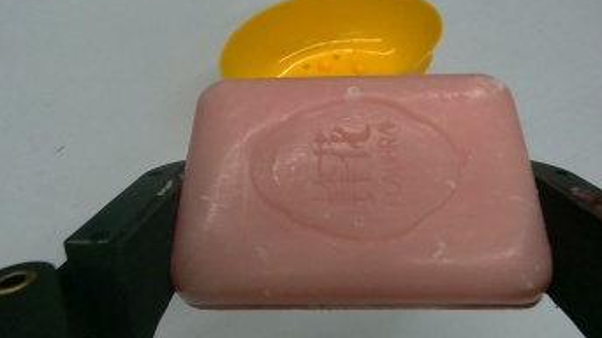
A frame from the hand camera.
Is the width of the pink soap bar greater than 80 mm?
[A] Yes
[B] No
-> [B]
In this photo, which way must the pink soap bar travel vertically to reach the yellow dish near column 347, row 30: up or down?
[A] down
[B] up
-> [B]
The yellow dish near column 347, row 30 is staying where it is; to get the pink soap bar there, must it go farther from the camera or closer to it?
[A] farther
[B] closer
-> [A]
